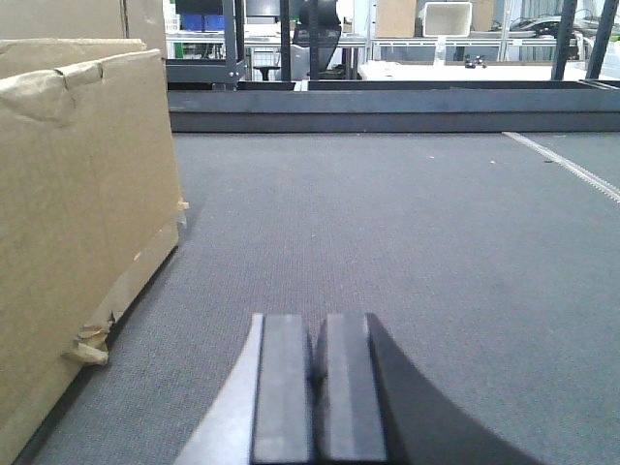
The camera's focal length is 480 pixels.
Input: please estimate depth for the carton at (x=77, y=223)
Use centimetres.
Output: Approximately 29.3 cm.
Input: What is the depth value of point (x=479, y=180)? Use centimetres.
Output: Looks like 68.1 cm.
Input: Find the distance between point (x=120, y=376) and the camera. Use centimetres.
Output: Depth: 32.0 cm.
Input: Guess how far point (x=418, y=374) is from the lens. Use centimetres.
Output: 8.8 cm.
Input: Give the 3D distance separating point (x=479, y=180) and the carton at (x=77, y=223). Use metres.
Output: It's about 0.547 m.
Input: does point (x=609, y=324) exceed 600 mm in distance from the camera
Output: No.
